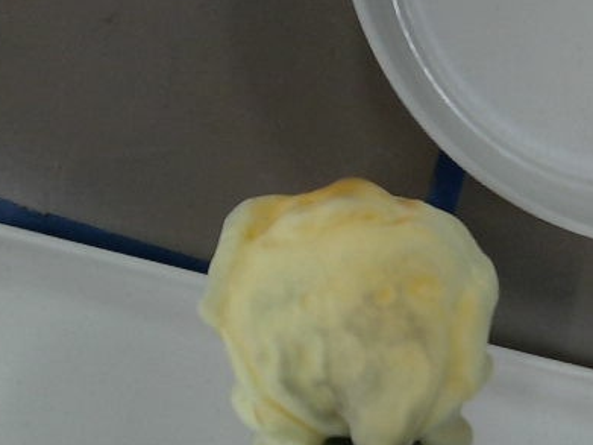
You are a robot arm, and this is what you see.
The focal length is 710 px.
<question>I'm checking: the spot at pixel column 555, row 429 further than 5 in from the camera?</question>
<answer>Yes.</answer>
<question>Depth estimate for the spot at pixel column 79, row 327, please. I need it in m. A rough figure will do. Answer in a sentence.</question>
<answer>From where the picture was taken, the spot at pixel column 79, row 327 is about 0.21 m away.</answer>
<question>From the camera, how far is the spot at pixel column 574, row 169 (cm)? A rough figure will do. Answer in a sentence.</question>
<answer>Seen from the camera, the spot at pixel column 574, row 169 lies at a depth of 22 cm.</answer>
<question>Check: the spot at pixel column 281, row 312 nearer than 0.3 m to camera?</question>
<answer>Yes.</answer>
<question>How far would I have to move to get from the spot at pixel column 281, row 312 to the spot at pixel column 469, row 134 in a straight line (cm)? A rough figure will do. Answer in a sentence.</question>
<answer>Going straight from the spot at pixel column 281, row 312 to the spot at pixel column 469, row 134 covers 9 cm.</answer>
